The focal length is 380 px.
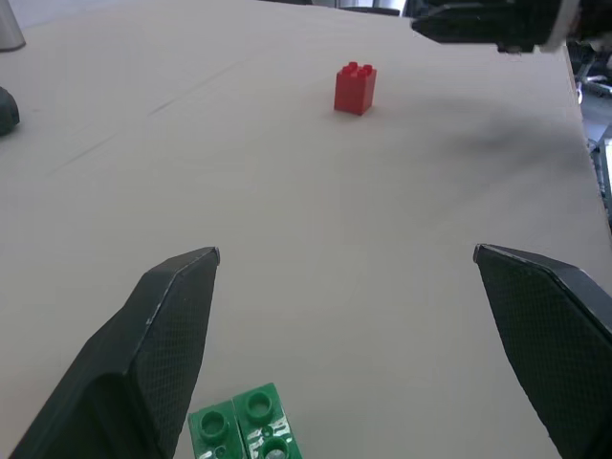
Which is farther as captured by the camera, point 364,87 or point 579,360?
point 364,87

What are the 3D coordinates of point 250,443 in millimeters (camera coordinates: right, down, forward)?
(-19, 73, 128)

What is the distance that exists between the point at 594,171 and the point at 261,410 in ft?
1.09

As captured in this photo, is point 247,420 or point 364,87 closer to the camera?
point 247,420

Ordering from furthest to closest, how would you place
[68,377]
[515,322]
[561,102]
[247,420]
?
[561,102], [247,420], [515,322], [68,377]

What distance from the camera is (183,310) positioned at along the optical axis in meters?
0.07

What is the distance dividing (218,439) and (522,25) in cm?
31.2

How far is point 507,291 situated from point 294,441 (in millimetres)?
89

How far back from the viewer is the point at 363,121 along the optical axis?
0.36 metres

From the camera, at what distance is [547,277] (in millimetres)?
72

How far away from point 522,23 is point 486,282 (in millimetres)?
252

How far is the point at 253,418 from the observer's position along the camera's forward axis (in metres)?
0.13

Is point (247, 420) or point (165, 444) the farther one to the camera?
point (247, 420)

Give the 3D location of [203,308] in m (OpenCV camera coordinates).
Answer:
(-0.024, 0.018, 0.087)

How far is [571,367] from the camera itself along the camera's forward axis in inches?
2.58

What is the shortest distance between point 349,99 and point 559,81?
0.936 ft

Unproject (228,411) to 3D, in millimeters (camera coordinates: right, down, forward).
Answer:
(-28, 65, 135)

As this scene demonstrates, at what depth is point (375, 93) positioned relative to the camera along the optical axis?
0.41 m

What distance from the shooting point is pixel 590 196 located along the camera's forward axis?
0.929ft

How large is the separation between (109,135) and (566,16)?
1.223 ft

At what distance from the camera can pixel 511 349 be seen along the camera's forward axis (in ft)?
0.28

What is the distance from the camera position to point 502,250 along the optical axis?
0.09 m

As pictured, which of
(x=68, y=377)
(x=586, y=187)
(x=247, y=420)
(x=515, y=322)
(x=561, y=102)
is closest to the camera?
(x=68, y=377)
